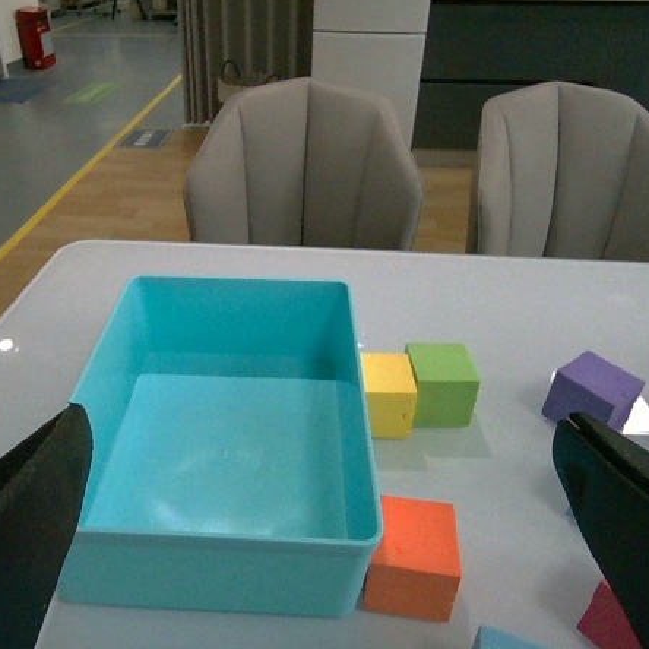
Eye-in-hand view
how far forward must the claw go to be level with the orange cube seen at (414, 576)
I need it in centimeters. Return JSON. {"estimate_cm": 17.2}
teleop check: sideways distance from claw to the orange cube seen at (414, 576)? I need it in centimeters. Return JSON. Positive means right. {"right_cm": 9.3}
